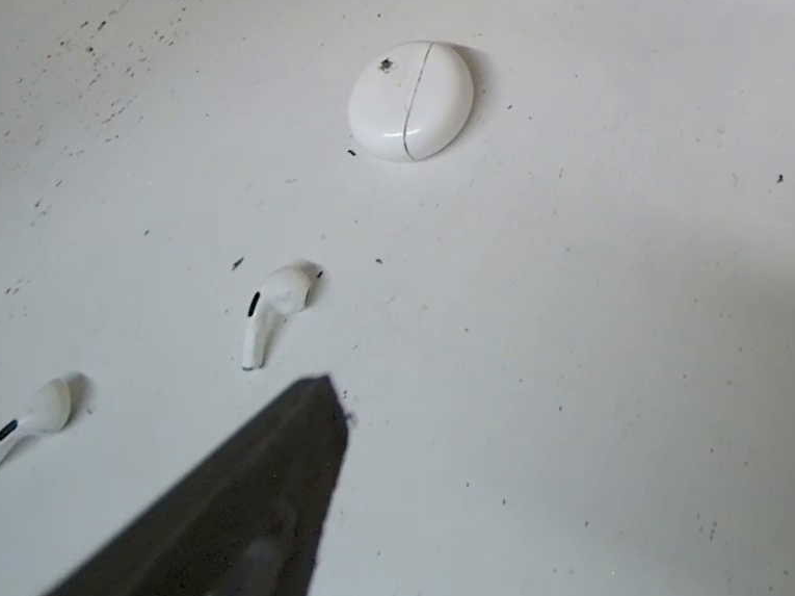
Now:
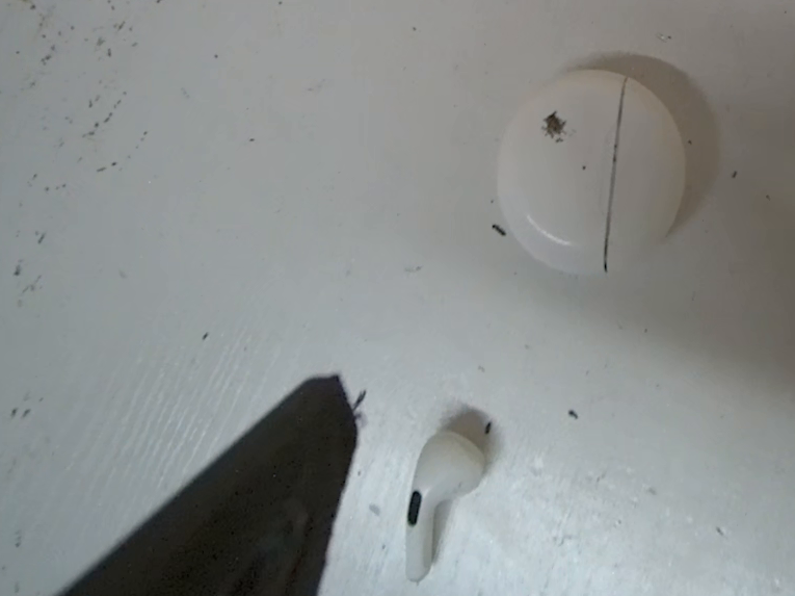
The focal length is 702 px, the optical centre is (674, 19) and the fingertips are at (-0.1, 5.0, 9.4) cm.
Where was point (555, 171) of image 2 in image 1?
[381, 90]
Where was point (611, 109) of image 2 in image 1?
[422, 53]
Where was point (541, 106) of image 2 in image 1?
[381, 58]
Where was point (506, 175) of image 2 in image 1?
[353, 104]
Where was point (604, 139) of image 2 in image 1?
[414, 68]
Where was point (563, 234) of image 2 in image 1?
[380, 129]
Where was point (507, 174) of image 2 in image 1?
[354, 103]
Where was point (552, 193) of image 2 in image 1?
[377, 104]
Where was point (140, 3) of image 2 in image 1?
[158, 47]
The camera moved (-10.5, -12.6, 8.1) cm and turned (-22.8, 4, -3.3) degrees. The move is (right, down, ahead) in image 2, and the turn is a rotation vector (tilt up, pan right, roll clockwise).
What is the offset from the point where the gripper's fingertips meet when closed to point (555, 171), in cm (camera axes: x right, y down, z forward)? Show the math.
Match in image 1: (381, 90)
Lens distortion: small
Without the rotation = (381, 90) rotated by (22.8, -4, 3.3) degrees = (310, -219)
Parallax in y = -219 - 171 = -390 px
Pixels from centre = -219 - 19 = -238 px
Depth = (focal length * move down - pixels from centre * move ahead) / parallax = (702 * (-12.6) - (-238) * 8.1) / (-390) = (-8845.2 - (-1927.8)) / (-390) = -6917.4 / (-390) = 17.7 cm
Right of the camera ≈ -3.0 cm
Down from the camera ≈ 3.6 cm
From the fingertips = (right, down, depth) - fingertips = (-3.0, 3.6, 17.7) - (-0.1, 5.0, 9.4) = (-2.9, -1.4, 8.3) cm
Between the fingers? no
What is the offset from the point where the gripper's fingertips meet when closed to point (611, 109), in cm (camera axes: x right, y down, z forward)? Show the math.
Match in image 1: (422, 53)
Lens distortion: small
Without the rotation = (422, 53) rotated by (22.8, -4, 3.3) degrees = (352, -258)
Parallax in y = -258 - 109 = -367 px
Pixels from centre = -258 - 19 = -277 px
Depth = (focal length * move down - pixels from centre * move ahead) / parallax = (702 * (-12.6) - (-277) * 8.1) / (-367) = (-8845.2 - (-2243.7)) / (-367) = -6601.5 / (-367) = 18.0 cm
Right of the camera = (x - centre x) * depth / focal length = (611 - 674) * 18.0 / 702 = -1.6 cm
Down from the camera = (y - centre y) * depth / focal length = (109 - 19) * 18.0 / 702 = 2.3 cm
From the fingertips = (right, down, depth) - fingertips = (-1.6, 2.3, 18.0) - (-0.1, 5.0, 9.4) = (-1.5, -2.7, 8.6) cm
Between the fingers? no
